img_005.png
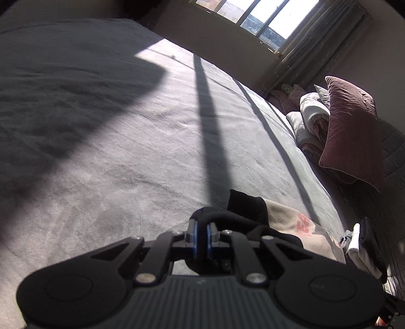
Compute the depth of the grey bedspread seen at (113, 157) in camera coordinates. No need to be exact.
Roughly 0.23 m.
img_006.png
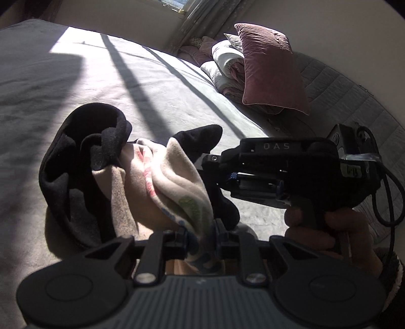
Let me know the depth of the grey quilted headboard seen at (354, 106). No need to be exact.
Looks like 0.84 m.
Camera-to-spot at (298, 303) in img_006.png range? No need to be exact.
About 0.04 m.
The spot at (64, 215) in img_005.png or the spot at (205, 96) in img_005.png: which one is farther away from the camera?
I'd go with the spot at (205, 96) in img_005.png.
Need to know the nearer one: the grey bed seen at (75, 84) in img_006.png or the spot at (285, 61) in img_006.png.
The closer one is the grey bed seen at (75, 84) in img_006.png.
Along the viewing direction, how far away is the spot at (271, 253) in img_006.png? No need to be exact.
The camera is 0.08 m from the spot at (271, 253) in img_006.png.
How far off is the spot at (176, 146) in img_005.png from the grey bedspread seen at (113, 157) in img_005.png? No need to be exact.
Estimated: 0.12 m.
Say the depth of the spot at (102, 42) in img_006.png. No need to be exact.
Roughly 0.72 m.
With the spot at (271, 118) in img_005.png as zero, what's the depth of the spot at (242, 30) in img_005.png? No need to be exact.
It's 0.78 m deeper.
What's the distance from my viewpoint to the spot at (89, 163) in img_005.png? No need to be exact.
I'd say 0.20 m.
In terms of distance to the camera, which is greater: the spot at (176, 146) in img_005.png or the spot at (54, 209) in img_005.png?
The spot at (176, 146) in img_005.png, it's more distant.
